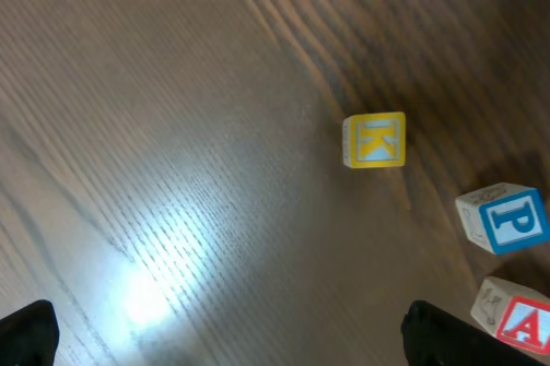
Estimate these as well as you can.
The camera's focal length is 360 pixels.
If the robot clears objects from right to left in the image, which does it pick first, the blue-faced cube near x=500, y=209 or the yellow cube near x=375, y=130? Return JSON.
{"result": "the blue-faced cube"}
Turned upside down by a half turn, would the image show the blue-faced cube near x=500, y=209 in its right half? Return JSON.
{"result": "no"}
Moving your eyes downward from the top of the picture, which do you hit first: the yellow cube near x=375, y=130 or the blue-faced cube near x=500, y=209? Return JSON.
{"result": "the yellow cube"}
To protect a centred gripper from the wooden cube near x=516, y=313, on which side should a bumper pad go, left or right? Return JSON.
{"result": "right"}
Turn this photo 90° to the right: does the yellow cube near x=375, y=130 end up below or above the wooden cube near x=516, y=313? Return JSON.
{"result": "above"}
